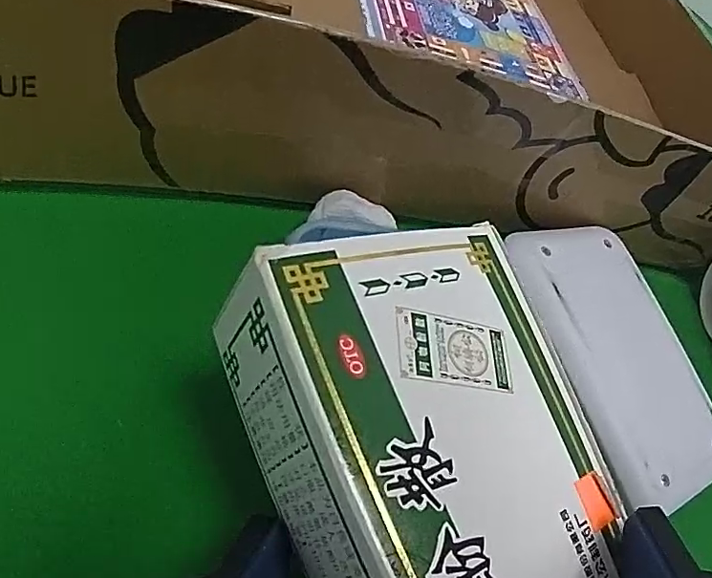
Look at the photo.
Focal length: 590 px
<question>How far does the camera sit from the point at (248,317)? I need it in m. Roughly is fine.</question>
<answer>0.12m</answer>
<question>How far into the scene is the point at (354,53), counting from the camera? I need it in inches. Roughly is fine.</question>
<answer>6in</answer>
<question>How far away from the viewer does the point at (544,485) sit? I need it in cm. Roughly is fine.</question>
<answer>12cm</answer>
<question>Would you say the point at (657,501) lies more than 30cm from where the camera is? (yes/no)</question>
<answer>no</answer>
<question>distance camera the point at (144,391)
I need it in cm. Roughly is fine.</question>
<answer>16cm</answer>
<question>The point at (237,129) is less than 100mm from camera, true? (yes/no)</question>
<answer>no</answer>
